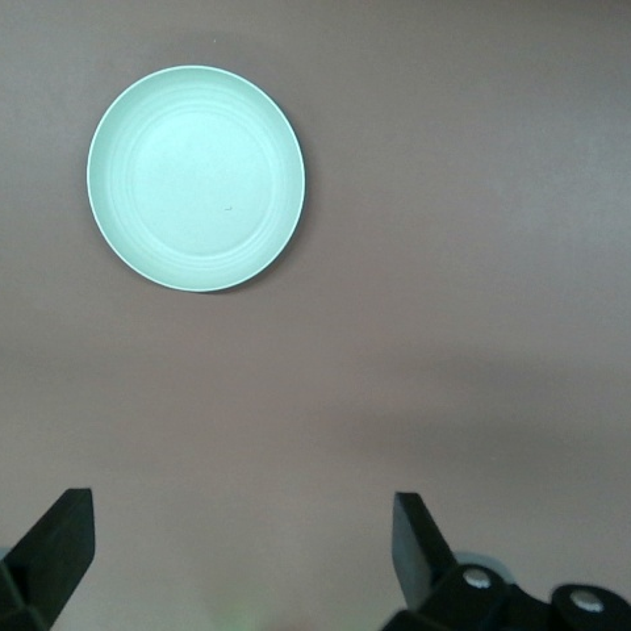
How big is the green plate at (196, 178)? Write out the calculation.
True size ≈ 23.1 cm
Edge pixels: (196, 66), (196, 292)
Apparent size = 292 − 66 = 226 px
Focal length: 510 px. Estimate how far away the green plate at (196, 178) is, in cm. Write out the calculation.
Depth = focal length × true size ÷ apparent size = 510 × 23.1 ÷ 226 = 52.1 cm
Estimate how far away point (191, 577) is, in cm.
65.0
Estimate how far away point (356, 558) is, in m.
0.634
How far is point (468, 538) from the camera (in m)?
0.618
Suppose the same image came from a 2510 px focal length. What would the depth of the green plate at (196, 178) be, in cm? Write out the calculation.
Depth = focal length × true size ÷ apparent size = 2510 × 23.1 ÷ 226 = 256.6 cm
